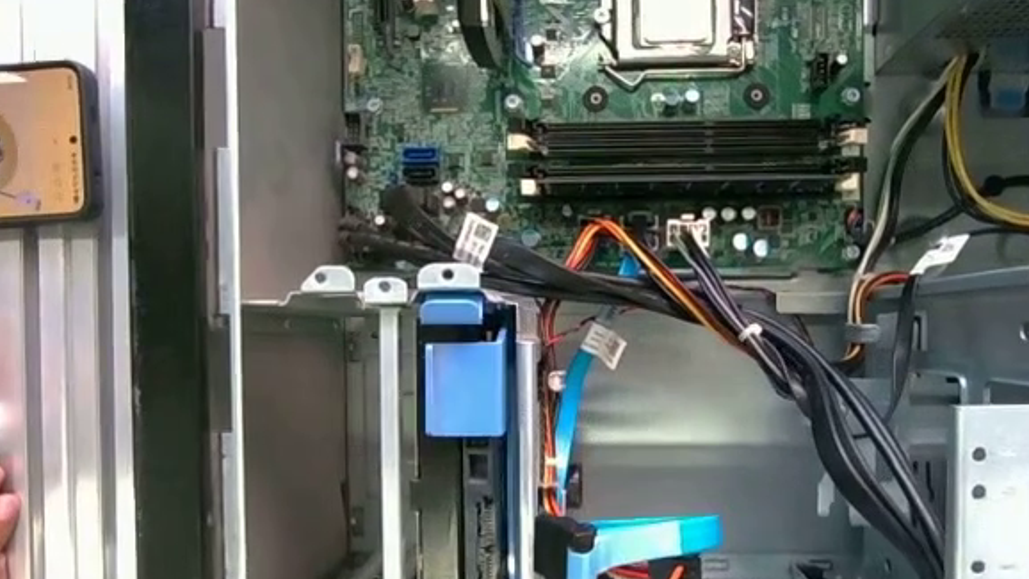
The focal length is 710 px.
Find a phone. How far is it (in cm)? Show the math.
Pixel: (40, 136)
Opposite edges: (32, 64), (42, 221)
Size in pixels = sqrt((42 - 32)^2 + (221 - 64)^2) = 157 px
Real size: about 7.8 cm
Depth = focal length * real size / size in pixels = 710 * 7.8 / 157 = 35.3 cm
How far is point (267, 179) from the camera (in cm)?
25.1
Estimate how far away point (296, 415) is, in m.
0.287
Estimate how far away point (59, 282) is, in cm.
36.3
